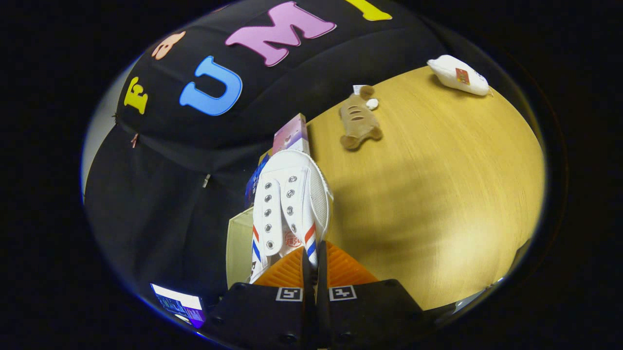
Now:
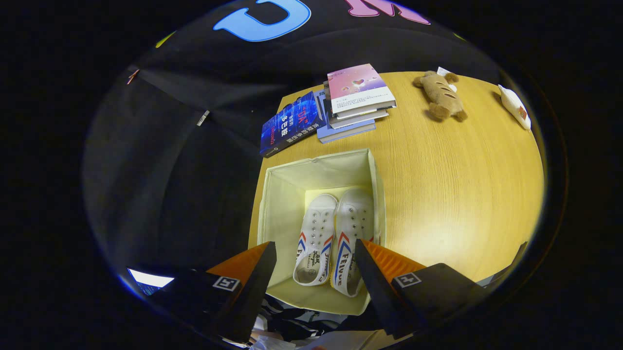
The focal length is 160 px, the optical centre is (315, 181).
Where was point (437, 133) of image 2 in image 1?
[353, 164]
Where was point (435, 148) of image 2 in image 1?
[351, 179]
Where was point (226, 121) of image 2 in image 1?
[225, 182]
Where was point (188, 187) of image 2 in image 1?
[203, 235]
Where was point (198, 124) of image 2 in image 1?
[204, 186]
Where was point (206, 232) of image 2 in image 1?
[221, 269]
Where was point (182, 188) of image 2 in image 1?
[198, 235]
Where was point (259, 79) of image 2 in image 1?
[238, 145]
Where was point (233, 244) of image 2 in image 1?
hidden
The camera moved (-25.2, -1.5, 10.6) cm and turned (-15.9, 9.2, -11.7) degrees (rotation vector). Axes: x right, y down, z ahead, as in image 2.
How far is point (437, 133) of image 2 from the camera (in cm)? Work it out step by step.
In image 1: (353, 164)
Lens distortion: too large to triangulate
Depth ≈ 30.4 cm
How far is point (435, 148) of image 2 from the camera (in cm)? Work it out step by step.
In image 1: (351, 179)
Lens distortion: too large to triangulate
Depth ≈ 30.1 cm
